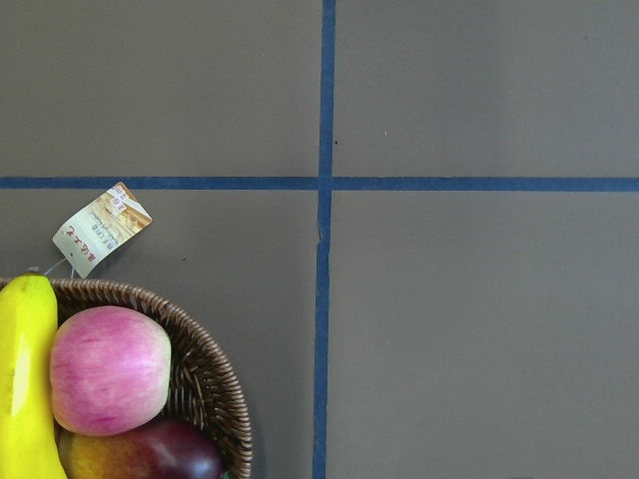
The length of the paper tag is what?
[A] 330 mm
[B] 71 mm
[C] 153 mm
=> B
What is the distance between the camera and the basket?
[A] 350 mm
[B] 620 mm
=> A
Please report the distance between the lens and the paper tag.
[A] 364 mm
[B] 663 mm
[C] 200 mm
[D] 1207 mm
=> A
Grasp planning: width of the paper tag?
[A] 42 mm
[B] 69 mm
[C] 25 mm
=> A
